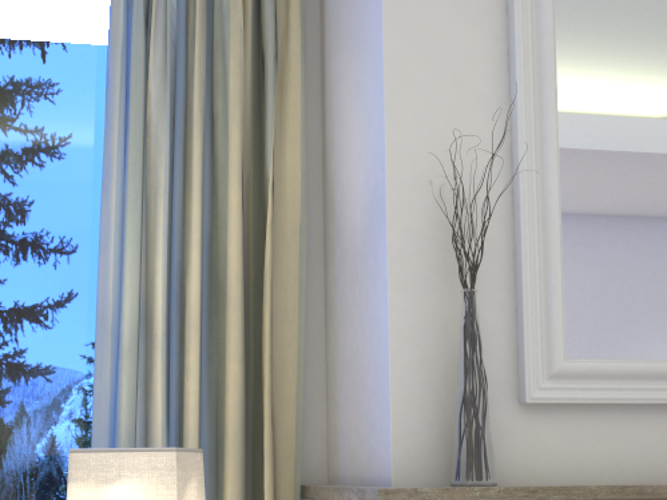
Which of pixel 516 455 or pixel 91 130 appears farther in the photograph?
pixel 91 130

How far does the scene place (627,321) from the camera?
7.43 feet

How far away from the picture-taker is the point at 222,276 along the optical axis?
7.78ft

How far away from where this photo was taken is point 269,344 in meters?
2.35

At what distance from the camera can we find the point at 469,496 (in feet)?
6.61

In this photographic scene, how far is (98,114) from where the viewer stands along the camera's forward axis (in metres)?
2.52

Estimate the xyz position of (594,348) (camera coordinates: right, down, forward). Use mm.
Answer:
(481, 184, 2234)

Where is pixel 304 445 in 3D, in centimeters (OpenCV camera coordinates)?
(-6, 41, 244)

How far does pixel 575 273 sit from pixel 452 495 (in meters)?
0.51

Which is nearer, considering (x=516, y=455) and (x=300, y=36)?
(x=516, y=455)

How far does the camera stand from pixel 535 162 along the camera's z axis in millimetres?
2244

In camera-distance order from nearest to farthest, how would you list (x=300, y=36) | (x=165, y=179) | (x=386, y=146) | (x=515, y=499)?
1. (x=515, y=499)
2. (x=386, y=146)
3. (x=165, y=179)
4. (x=300, y=36)

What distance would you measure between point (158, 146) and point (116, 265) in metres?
0.25

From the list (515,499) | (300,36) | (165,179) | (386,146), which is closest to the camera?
(515,499)

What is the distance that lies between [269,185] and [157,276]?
0.30 metres

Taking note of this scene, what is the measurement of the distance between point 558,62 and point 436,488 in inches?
33.6

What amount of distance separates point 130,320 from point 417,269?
0.57 meters

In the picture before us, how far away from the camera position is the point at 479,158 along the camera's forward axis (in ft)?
7.36

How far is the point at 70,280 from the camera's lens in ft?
7.99

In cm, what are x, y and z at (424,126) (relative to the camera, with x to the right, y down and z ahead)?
(16, -22, 222)

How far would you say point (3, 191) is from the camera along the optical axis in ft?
7.97

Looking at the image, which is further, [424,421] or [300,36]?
[300,36]

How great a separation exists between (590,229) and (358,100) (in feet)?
1.65
